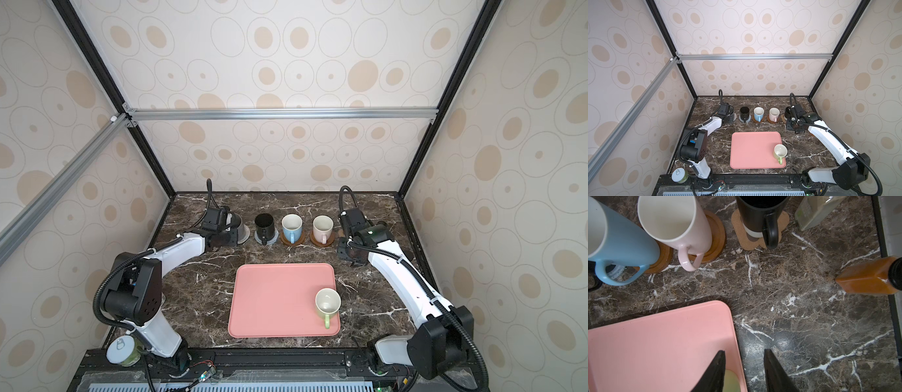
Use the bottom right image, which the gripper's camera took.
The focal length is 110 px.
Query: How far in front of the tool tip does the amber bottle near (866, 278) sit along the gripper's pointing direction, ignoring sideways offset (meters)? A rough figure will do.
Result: 0.11m
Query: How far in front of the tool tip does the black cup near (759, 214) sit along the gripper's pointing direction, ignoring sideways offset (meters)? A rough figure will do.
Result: 0.12m
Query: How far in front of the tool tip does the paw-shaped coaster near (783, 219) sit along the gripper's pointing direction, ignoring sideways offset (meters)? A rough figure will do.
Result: 0.22m
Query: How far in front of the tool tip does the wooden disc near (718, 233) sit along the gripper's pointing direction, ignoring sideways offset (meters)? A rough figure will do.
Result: 0.21m
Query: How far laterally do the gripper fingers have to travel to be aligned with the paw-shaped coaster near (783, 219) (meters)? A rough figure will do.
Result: right: 0.09m
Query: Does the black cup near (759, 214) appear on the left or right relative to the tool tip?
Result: right
